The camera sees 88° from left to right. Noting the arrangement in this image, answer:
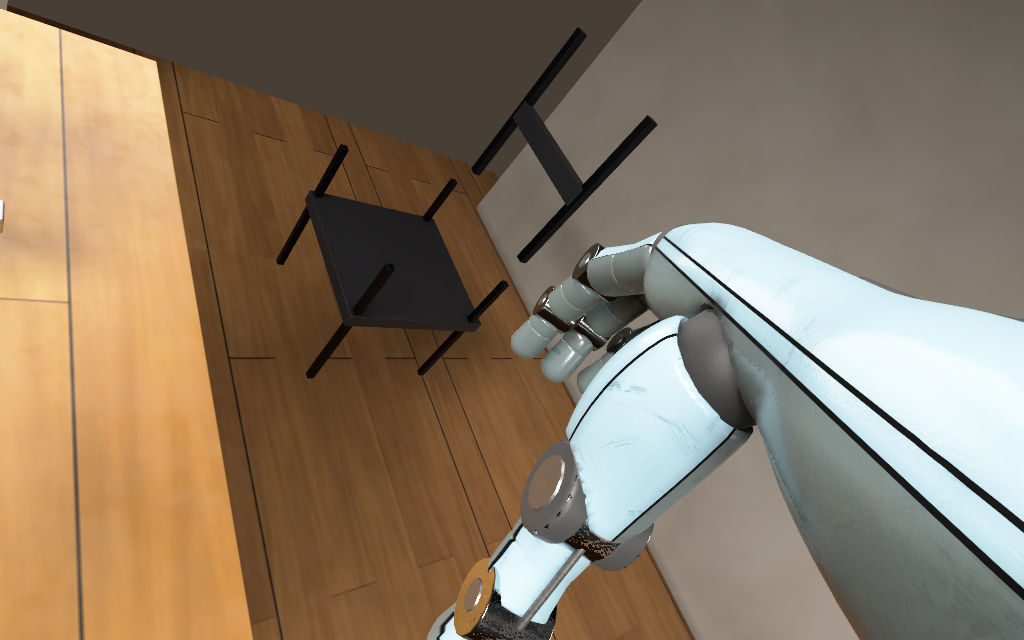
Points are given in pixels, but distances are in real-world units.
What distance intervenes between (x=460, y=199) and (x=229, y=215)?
1.444 meters

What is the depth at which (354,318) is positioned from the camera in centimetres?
133.9

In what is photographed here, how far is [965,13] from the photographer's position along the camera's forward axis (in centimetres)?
167.8

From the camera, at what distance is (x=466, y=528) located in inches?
71.54

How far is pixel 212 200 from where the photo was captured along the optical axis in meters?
2.002

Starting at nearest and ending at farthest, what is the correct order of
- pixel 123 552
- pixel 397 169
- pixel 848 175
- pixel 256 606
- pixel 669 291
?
pixel 669 291 < pixel 123 552 < pixel 256 606 < pixel 848 175 < pixel 397 169

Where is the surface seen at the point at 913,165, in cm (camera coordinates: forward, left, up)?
(175.1, -131.2, 50.5)

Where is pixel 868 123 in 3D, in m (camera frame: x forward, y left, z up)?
(1.845, -1.228, 0.677)

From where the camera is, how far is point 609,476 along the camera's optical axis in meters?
0.109

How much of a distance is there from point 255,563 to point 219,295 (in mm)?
871

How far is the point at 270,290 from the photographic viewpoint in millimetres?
1915

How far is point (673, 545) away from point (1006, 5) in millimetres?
2162

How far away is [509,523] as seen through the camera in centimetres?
194.4

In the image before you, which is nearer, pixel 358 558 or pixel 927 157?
pixel 358 558

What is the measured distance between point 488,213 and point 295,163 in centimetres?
112.4

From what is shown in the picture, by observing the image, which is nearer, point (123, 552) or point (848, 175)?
point (123, 552)

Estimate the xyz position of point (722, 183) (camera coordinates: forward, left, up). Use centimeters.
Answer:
(219.3, -86.2, 55.9)

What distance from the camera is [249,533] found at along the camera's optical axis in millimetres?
1395

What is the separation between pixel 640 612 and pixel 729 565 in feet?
1.290

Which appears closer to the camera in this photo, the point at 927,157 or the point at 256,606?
the point at 256,606

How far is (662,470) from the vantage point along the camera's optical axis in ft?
0.346

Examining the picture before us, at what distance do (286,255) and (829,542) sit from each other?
5.842ft

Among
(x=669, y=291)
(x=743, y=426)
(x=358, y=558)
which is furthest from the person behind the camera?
(x=358, y=558)
